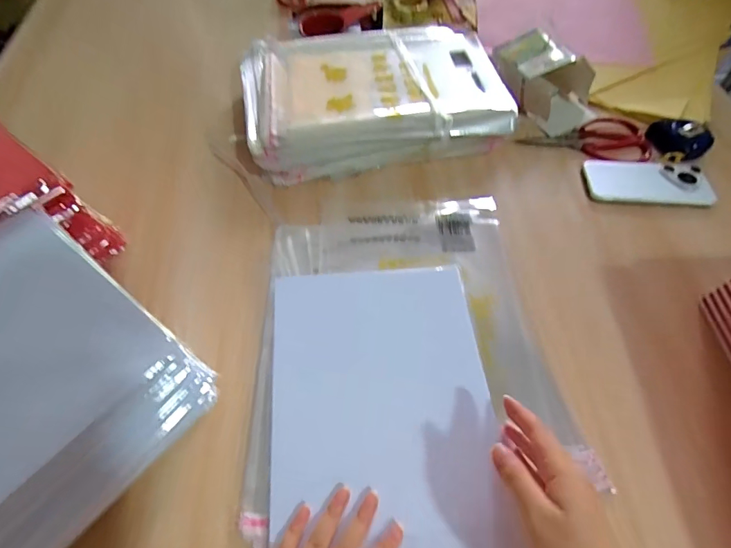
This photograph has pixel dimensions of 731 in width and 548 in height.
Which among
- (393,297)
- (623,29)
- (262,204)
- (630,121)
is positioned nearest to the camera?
(393,297)

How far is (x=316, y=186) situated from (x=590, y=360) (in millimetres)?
390

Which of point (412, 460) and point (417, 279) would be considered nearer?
point (412, 460)

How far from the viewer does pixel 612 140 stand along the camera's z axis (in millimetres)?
661

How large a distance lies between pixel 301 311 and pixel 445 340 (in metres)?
0.159

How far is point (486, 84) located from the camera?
25.56 inches

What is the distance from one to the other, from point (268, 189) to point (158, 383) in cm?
34.1

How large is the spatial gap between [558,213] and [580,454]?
1.006 ft

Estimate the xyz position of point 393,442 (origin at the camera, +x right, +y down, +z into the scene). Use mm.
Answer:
(26, 155, 408)

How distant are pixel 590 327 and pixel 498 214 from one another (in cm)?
18.6

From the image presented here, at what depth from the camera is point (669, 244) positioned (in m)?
0.560

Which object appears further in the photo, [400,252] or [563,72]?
[563,72]

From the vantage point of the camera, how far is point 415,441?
40.8 centimetres

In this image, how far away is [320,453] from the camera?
1.326ft

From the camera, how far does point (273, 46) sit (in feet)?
2.314

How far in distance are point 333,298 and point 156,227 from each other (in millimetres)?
250

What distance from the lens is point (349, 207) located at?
583mm

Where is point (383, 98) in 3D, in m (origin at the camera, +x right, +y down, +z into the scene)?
(0.025, -0.250, 0.630)

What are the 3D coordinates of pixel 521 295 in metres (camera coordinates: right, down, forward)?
(0.175, 0.024, 0.496)

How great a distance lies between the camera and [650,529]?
0.373 m

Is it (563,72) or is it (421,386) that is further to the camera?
(563,72)

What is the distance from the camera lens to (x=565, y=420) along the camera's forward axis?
1.376ft

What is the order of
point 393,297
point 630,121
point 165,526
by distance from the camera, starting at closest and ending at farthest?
point 165,526 < point 393,297 < point 630,121
